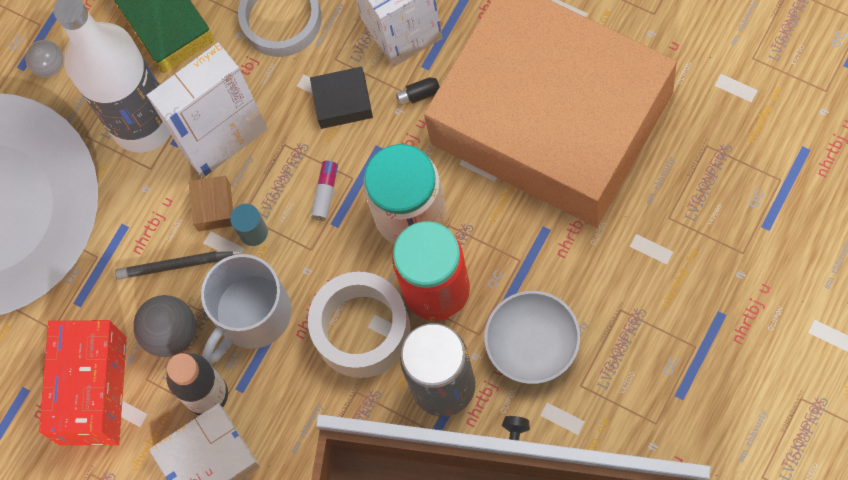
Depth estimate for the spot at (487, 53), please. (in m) 1.89 m
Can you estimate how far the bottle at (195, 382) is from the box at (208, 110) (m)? 0.29 m
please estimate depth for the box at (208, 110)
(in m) 1.85 m
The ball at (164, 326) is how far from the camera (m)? 1.86 m
